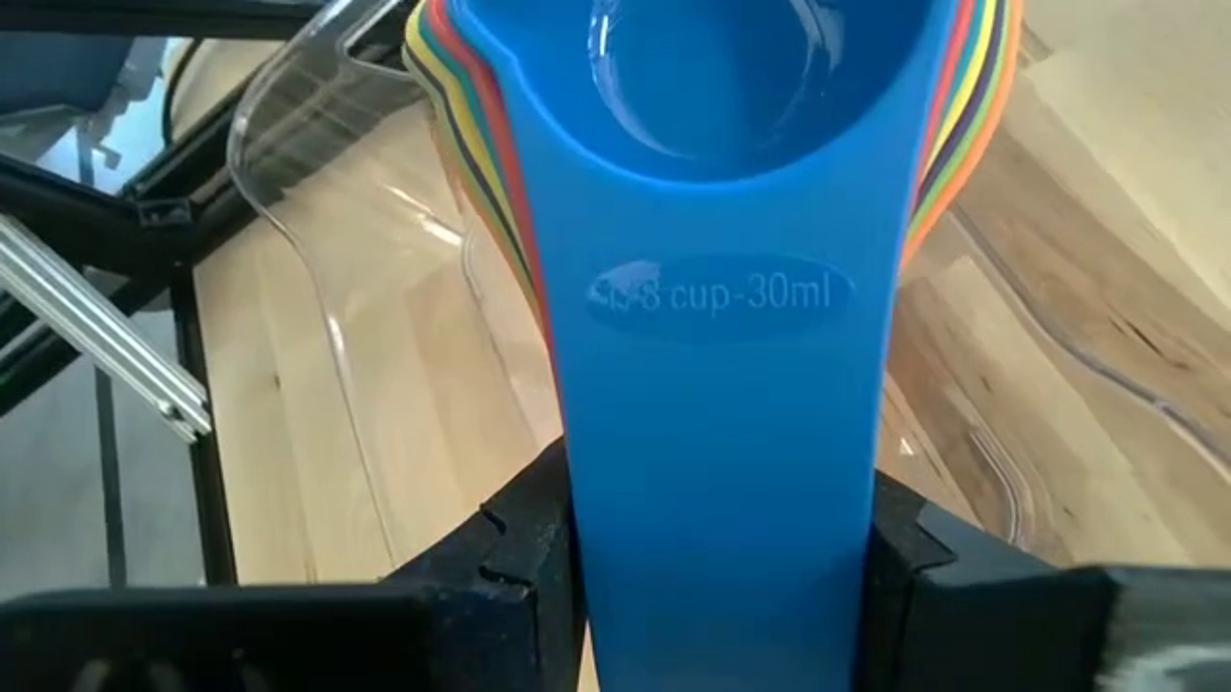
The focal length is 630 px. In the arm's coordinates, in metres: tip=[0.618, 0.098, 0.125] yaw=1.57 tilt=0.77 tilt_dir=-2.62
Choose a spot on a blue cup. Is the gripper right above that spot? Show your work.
Blue cup: pixel (722, 366)
Spot straight below the gripper: (689, 455)
Offset right in the picture ≈ 0.018 m
Offset up in the picture ≈ 0.004 m
Picture right, in the arm's axes = (cos(yaw), sin(yaw)) = (cos(1.57), sin(1.57)) = (0.001, 1.000)
Picture up, in the arm's axes = (-sin(yaw), cos(yaw)) = (-1.000, 0.001)
Move = offset right · picture right + offset up · picture up = 0.018 · (0.001, 1.000) + 0.004 · (-1.000, 0.001) = (-0.004, 0.018) m
Target = tip + move = (0.618, 0.098) + (-0.004, 0.018) = (0.614, 0.116) m
Length of the move = √((-0.004)² + 0.018²) = 0.018 m
Lined up (within 0.02 m)? 0.018 < 0.02, so yes
